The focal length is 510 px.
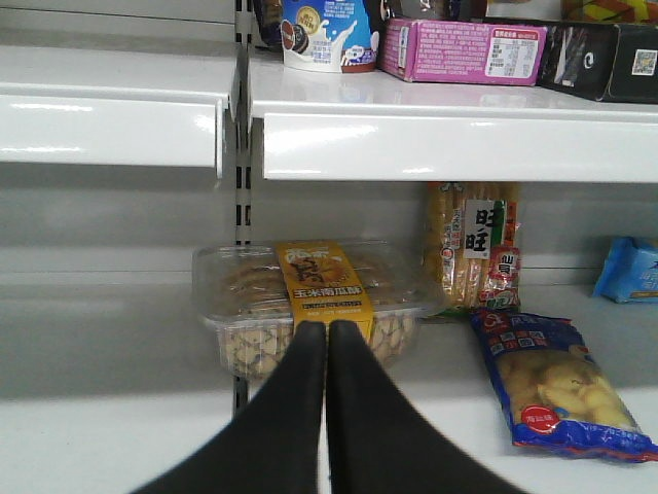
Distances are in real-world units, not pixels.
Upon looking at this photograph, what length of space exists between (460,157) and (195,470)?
195 mm

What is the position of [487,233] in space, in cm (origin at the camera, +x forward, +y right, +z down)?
(59.4, 18.6, 0.2)

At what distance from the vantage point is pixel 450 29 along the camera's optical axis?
300mm

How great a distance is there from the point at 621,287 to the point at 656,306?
0.203 feet

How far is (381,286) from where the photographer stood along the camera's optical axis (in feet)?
1.62

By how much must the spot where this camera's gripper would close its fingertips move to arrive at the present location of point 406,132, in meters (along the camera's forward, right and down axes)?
(0.105, 0.035, -0.074)

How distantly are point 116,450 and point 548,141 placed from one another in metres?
0.39

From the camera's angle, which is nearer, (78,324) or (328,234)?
(78,324)

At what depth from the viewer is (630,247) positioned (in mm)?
630

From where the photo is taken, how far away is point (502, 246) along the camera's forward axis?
1.959ft

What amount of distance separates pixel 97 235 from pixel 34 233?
69mm

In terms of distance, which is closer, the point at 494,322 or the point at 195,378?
the point at 195,378

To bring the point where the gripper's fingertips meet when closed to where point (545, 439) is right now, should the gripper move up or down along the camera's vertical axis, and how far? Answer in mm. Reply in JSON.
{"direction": "down", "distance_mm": 136}

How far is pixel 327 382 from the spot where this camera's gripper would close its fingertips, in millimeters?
23

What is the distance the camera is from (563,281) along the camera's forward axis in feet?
2.35

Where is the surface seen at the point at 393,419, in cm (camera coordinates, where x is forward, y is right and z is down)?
(7.6, 1.0, 2.8)

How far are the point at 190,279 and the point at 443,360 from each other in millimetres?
326

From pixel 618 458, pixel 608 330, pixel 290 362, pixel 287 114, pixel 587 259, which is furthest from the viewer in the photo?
pixel 587 259

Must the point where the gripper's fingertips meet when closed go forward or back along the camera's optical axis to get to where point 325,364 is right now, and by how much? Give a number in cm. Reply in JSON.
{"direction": "back", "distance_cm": 2.5}

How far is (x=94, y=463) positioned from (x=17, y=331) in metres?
0.22

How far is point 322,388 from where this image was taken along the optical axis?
8.9 cm

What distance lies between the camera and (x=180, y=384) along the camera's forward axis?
483 millimetres

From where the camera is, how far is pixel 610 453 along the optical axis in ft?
1.34

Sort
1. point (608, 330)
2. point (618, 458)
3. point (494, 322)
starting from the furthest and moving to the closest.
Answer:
1. point (608, 330)
2. point (494, 322)
3. point (618, 458)

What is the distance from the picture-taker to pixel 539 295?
2.227 feet

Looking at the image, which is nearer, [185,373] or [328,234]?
[185,373]

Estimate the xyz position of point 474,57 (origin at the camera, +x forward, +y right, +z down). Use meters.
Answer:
(0.307, 0.088, -0.105)
